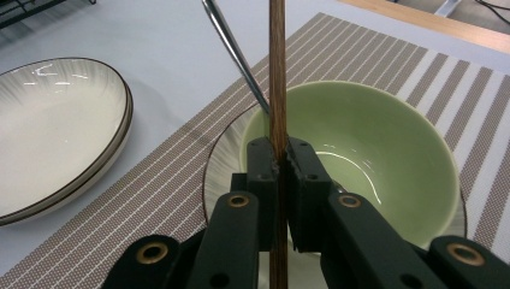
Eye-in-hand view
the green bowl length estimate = 5 inches.
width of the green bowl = 3 inches.
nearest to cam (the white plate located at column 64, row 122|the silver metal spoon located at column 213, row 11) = The silver metal spoon.
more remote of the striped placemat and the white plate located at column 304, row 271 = The striped placemat.
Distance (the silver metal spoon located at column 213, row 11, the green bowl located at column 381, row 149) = 6 inches.
